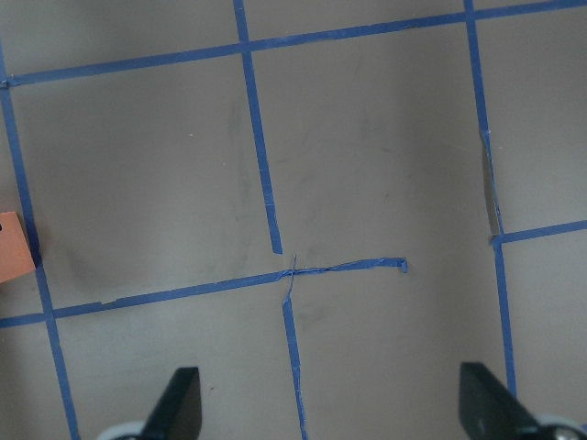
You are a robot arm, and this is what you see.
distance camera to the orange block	408 millimeters
